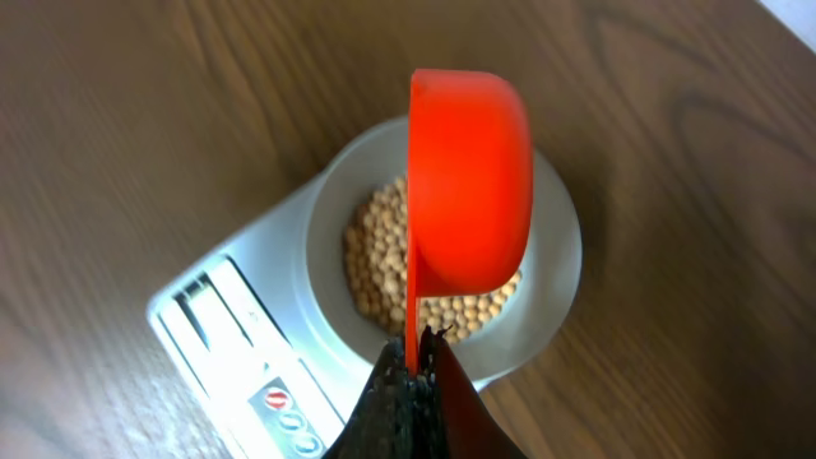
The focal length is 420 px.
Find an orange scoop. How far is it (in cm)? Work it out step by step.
Pixel: (468, 138)
Endpoints: (408, 222), (529, 223)
Apparent size = √((529 − 408)² + (223 − 222)²) = 121 px
Real size ≈ 2.8 cm
Distance = focal length × real size / apparent size = 420 × 2.8 / 121 = 9.7 cm
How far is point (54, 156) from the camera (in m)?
0.275
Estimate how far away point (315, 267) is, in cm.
18.1
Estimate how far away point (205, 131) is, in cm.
27.9
